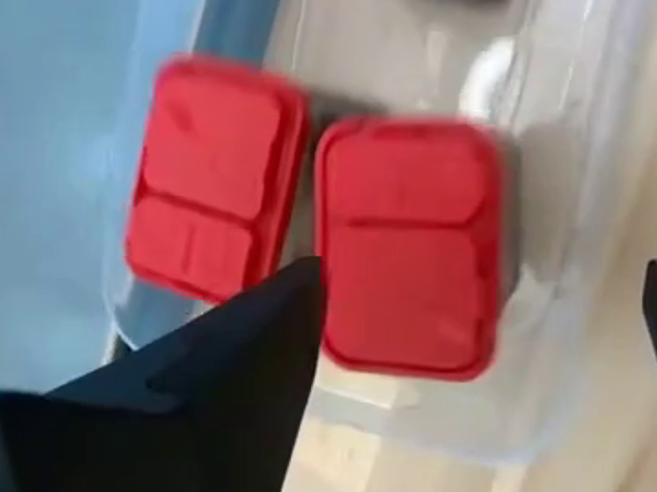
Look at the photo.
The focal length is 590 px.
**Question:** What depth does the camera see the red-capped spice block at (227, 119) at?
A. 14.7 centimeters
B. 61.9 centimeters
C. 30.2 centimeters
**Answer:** A

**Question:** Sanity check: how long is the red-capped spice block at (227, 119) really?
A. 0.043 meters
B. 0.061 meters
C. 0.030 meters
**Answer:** B

